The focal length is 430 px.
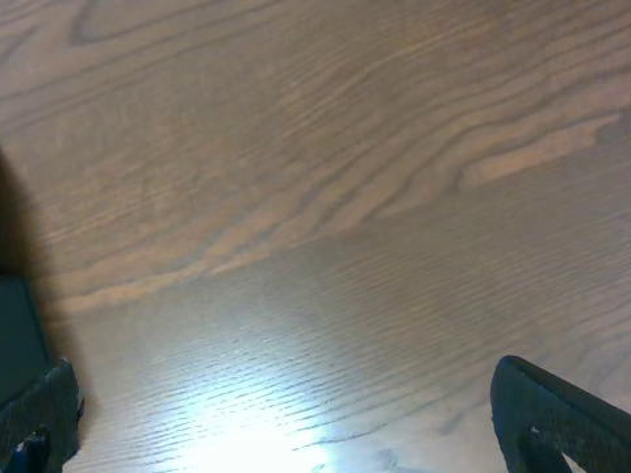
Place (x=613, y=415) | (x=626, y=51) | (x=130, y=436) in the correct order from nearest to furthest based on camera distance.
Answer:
(x=613, y=415)
(x=626, y=51)
(x=130, y=436)

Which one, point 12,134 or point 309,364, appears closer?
point 309,364

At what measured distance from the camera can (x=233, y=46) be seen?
1.205 feet

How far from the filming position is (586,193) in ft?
1.102

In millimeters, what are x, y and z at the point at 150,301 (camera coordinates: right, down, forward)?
(-151, 59, 377)

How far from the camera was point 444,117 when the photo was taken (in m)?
0.347

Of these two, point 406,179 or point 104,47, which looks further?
point 104,47

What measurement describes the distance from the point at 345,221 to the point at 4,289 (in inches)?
12.30

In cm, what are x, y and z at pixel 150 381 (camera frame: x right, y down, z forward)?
(-15.1, 13.3, 37.8)

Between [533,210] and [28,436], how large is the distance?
1.144ft

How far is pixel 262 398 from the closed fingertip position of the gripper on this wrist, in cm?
29.3

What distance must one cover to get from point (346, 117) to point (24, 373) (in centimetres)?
36.0

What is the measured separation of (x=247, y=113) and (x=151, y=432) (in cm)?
30.1

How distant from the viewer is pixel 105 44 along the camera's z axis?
38.2cm

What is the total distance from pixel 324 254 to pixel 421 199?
9.0cm

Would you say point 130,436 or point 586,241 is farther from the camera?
point 130,436

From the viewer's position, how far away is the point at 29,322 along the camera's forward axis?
1.241ft

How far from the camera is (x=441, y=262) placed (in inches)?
13.71

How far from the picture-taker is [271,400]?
0.365 meters

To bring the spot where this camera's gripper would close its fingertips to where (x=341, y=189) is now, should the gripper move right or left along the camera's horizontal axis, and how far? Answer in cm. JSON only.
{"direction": "right", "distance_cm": 2.9}

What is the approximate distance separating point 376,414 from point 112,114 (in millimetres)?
354

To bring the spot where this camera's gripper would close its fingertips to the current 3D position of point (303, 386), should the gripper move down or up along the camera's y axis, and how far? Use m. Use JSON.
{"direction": "down", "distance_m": 0.093}

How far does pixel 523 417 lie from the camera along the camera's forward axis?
0.275 ft

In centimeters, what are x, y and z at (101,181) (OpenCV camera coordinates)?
(-20.0, -5.1, 38.3)

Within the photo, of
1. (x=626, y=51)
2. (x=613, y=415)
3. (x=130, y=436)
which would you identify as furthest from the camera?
(x=130, y=436)

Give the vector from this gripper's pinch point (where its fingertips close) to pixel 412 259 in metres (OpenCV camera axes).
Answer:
(0.085, -0.016, 0.256)

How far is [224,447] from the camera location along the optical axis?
0.370 metres
